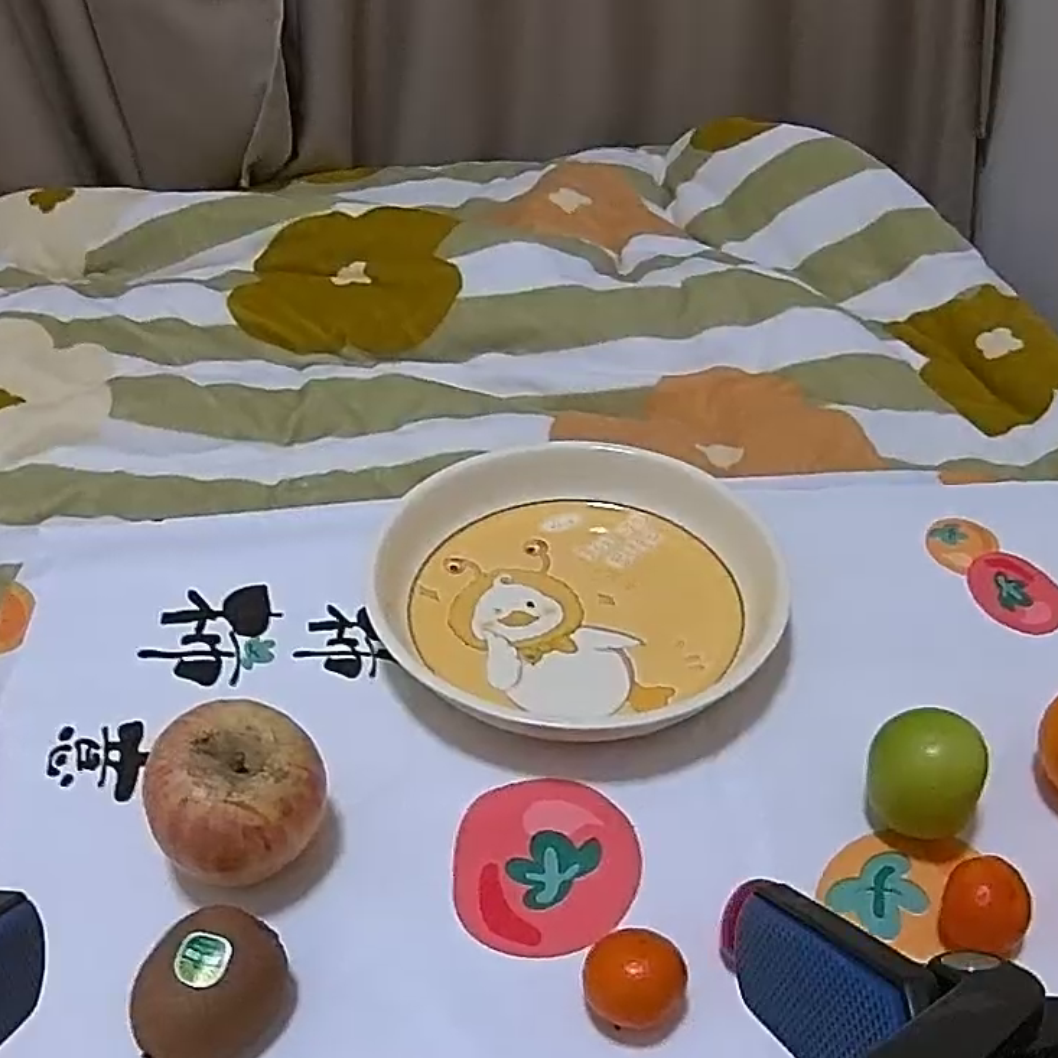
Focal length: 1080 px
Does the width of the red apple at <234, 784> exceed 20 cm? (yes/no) No.
